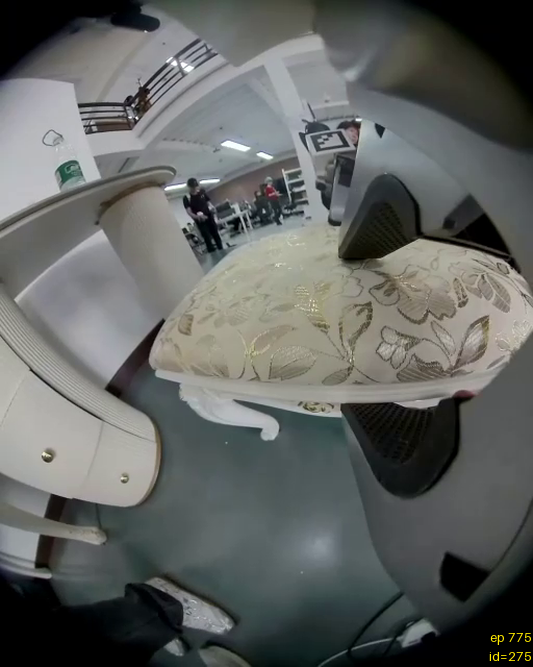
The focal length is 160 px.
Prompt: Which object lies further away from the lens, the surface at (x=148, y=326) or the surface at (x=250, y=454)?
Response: The surface at (x=148, y=326).

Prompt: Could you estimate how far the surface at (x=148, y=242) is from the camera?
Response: 429 mm.

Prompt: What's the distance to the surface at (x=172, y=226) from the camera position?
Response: 506 mm.

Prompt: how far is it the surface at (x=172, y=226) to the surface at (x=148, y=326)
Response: 603 mm.

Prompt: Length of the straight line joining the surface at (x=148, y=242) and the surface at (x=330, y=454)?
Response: 812 mm.

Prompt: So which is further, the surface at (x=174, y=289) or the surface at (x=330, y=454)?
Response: The surface at (x=174, y=289).

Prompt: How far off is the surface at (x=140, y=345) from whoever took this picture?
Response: 763 mm.

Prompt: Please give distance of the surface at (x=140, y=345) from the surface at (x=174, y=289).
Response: 493 mm.

